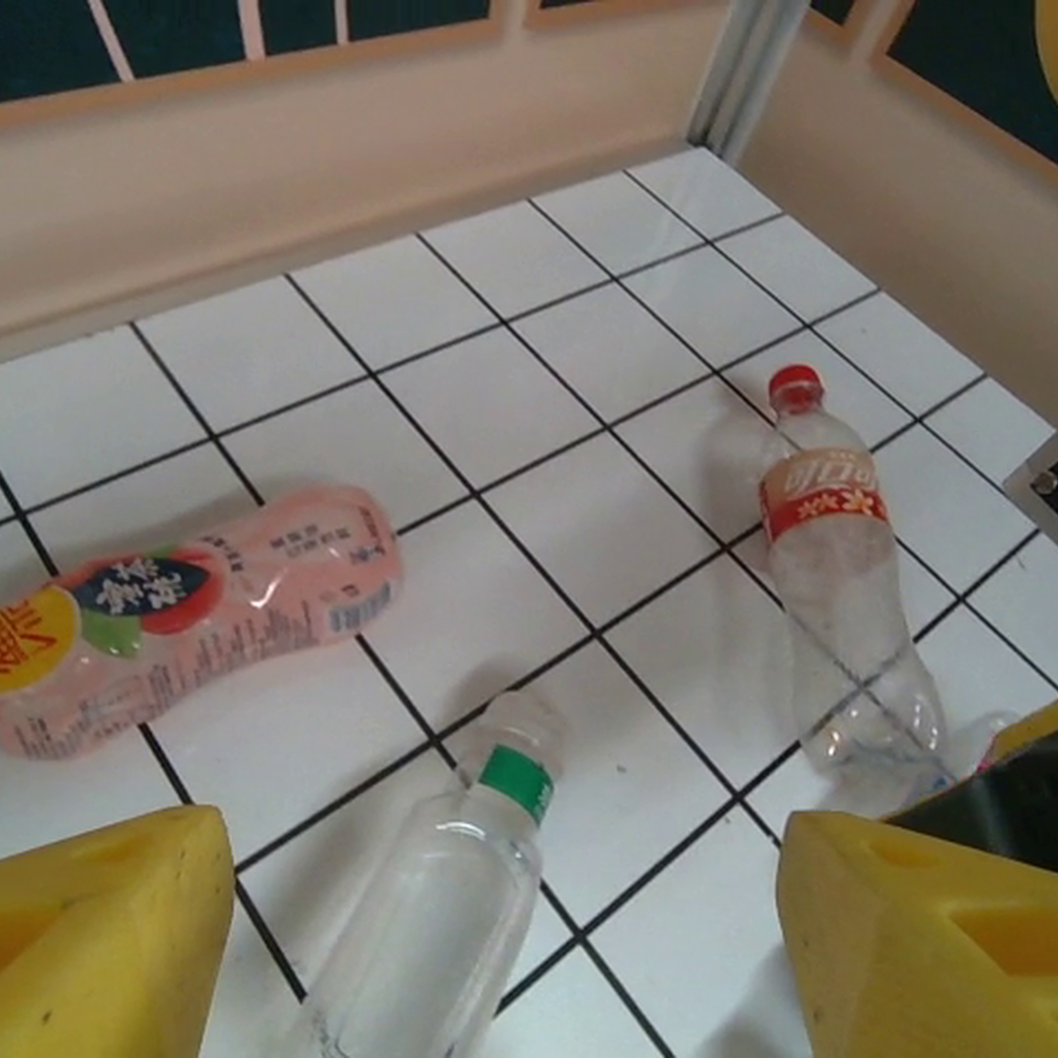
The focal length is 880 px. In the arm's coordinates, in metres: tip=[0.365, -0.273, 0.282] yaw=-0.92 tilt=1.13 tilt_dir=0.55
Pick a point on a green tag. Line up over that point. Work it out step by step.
Green tag: pixel (508, 772)
Going straight down, the gripper lands: below the picture
Error right in the picture ≈ 0.050 m
Error up in the picture ≈ 0.102 m
Picture right, in the arm's axes = (cos(yaw), sin(yaw)) = (cos(-0.92), sin(-0.92)) = (0.606, -0.796)
Picture up, in the arm's axes = (-sin(yaw), cos(yaw)) = (0.796, 0.606)
Move = error right * picture right + error up * picture up = 0.050 * (0.606, -0.796) + 0.102 * (0.796, 0.606) = (0.111, 0.022) m
Goal = tip + move = (0.365, -0.273) + (0.111, 0.022) = (0.476, -0.251) m
Length of the move = sqrt(0.111^2 + 0.022^2) = 0.113 m
Lined up already (within 0.02 m)? 0.113 >= 0.02, so no
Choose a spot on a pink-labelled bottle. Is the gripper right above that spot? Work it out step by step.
Pink-labelled bottle: pixel (78, 662)
Going straight down, the gripper lands: below the picture
Error right in the picture ≈ -0.110 m
Error up in the picture ≈ 0.123 m
Picture right, in the arm's axes = (cos(yaw), sin(yaw)) = (cos(-0.92), sin(-0.92)) = (0.606, -0.796)
Picture up, in the arm's axes = (-sin(yaw), cos(yaw)) = (0.796, 0.606)
Move = error right * picture right + error up * picture up = -0.110 * (0.606, -0.796) + 0.123 * (0.796, 0.606) = (0.031, 0.162) m
Goal = tip + move = (0.365, -0.273) + (0.031, 0.162) = (0.396, -0.111) m
Length of the move = sqrt(0.031^2 + 0.162^2) = 0.165 m
Lined up (within 0.02 m)? 0.165 >= 0.02, so no
